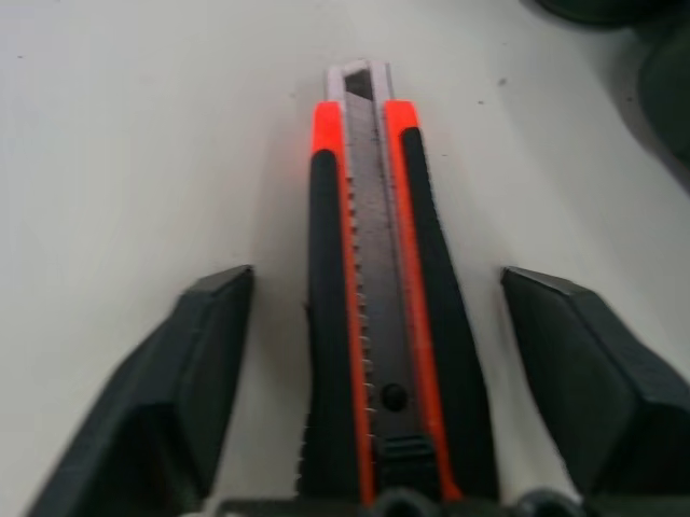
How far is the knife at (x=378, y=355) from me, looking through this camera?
The camera is 8.5 cm from the knife at (x=378, y=355).
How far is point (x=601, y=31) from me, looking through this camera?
The camera is 13.1 cm from point (x=601, y=31).
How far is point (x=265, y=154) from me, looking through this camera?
The camera is 10.7 cm from point (x=265, y=154).
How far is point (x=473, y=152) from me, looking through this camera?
The camera is 11.0 cm from point (x=473, y=152).
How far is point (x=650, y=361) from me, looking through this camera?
The camera is 6.3 cm from point (x=650, y=361).
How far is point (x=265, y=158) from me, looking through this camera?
The camera is 10.7 cm from point (x=265, y=158).
